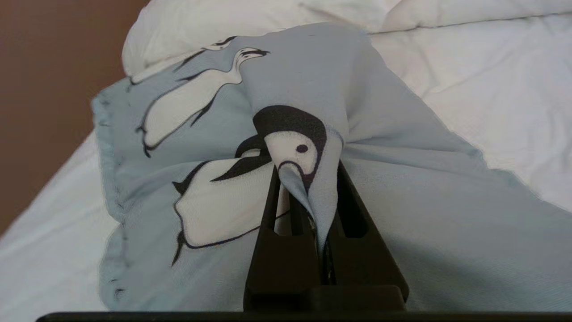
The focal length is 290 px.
how far is pixel column 35, row 252 from pixel column 441, row 87 in real life about 76.7 centimeters
What's the distance from my viewpoint to pixel column 35, row 252? about 45.1 centimeters
Work out how far pixel column 441, row 87 is from the camera's viewpoint. about 56.2 centimeters
Along the viewing direction, how far away is pixel column 435, row 26? about 67.0 centimeters
